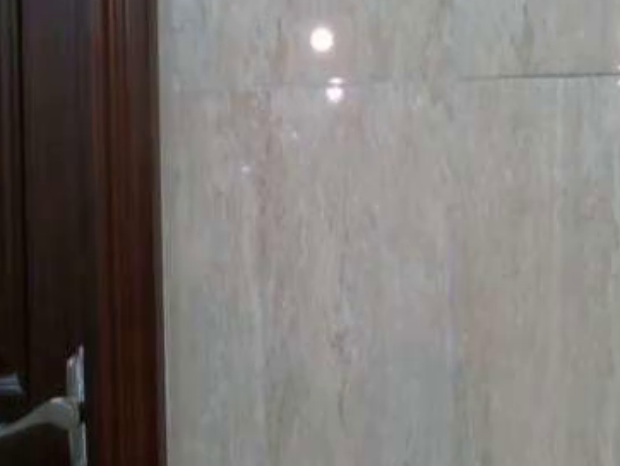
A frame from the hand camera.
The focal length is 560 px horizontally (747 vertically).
I need to know which is nearer the camera, the point at <29, 391> or the wall @ <483, 233>. Tell me briefly.
The wall @ <483, 233> is nearer.
From the camera's point of view, how much farther is the point at <67, 129> than the point at <449, 129>? No need to be exact. Tell me briefly.
13 cm more distance.
I'm checking: the point at <96, 52> further than 100 cm from the camera?
No.
The point at <67, 129> is how far from the wall @ <483, 233>? No need to be exact. Tell me briefly.
Roughly 42 cm.
Give me the range from the camera to the point at <461, 225>. No need to be exact. Tell me briefly.
Approximately 45 cm.
How far away does the point at <259, 316> sit from the point where this was shot? No need to be exact. Tell me briefly.
The point at <259, 316> sits about 46 cm away.
What is the distance between the camera and the point at <252, 408>? No need to be exact. Tell me briefly.
About 46 cm.
